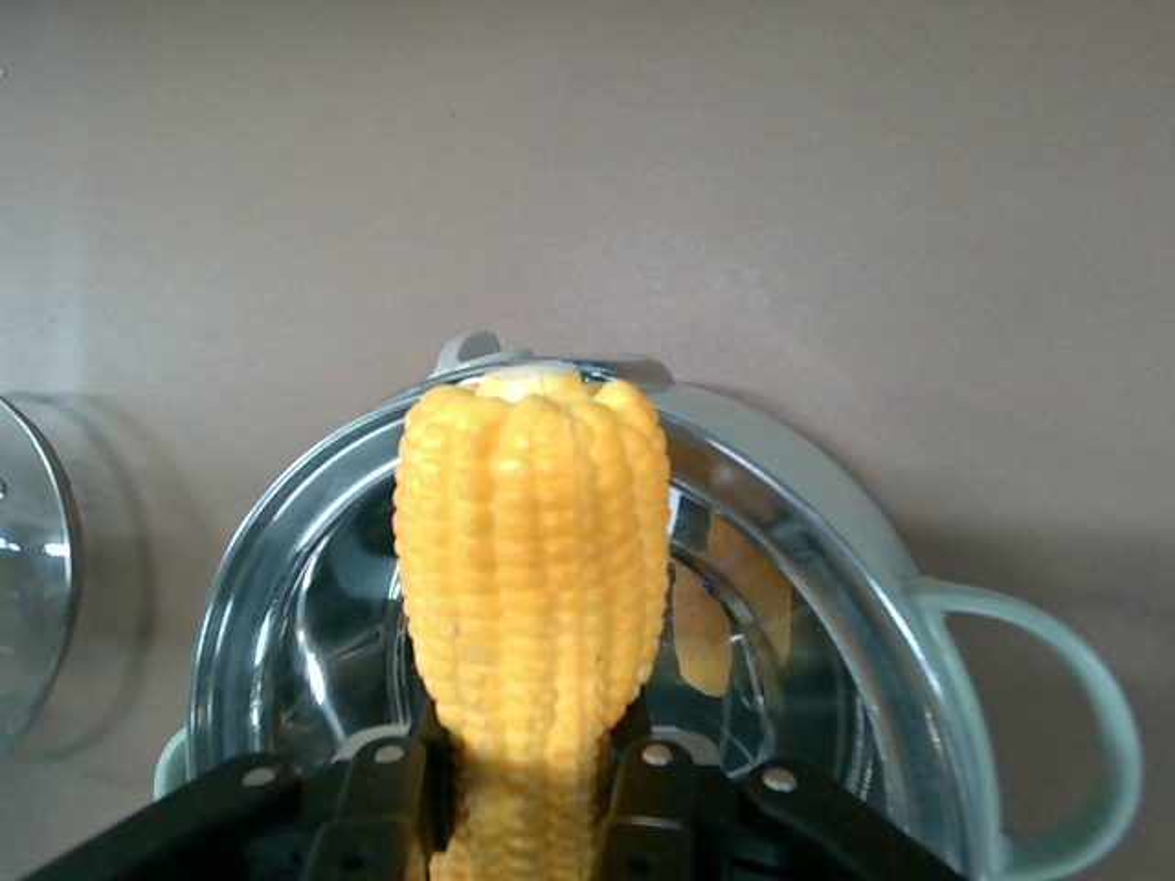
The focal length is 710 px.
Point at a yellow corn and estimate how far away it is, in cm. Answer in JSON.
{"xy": [529, 551], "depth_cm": 11.1}
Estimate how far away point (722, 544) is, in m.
0.23
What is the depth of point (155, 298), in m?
0.42
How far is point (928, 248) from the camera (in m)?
0.28
